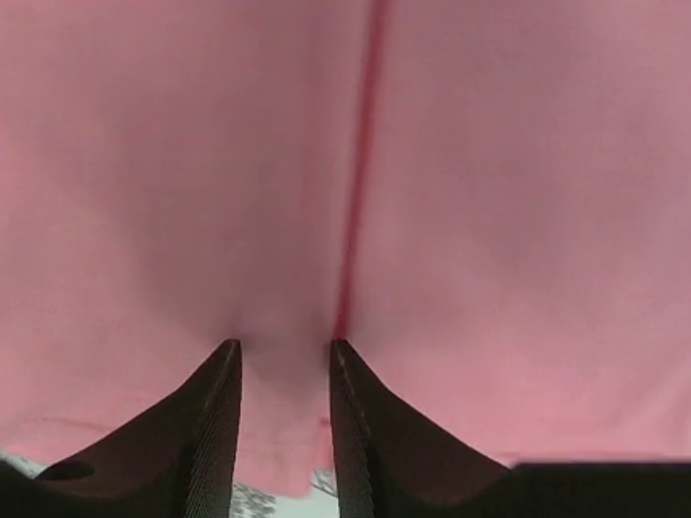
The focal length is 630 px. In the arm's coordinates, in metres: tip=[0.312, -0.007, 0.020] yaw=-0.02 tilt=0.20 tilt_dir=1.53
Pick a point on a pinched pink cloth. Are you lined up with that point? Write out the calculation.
Pinched pink cloth: at (108, 127)
Spot straight below the gripper: (283, 329)
Offset right in the picture: about -0.033 m
Offset up in the picture: about 0.054 m
Picture right, in the arm's axes = (cos(yaw), sin(yaw)) = (cos(-0.02), sin(-0.02)) = (1.000, -0.020)
Picture up, in the arm's axes = (-sin(yaw), cos(yaw)) = (0.020, 1.000)
Move = offset right * picture right + offset up * picture up = -0.033 * (1.000, -0.020) + 0.054 * (0.020, 1.000) = (-0.032, 0.055) m
New position = tip + move = (0.312, -0.007) + (-0.032, 0.055) = (0.280, 0.048) m
Length of the move = sqrt((-0.032)^2 + 0.055^2) = 0.064 m
Lined up (within 0.02 m)? 0.064 >= 0.02, so no
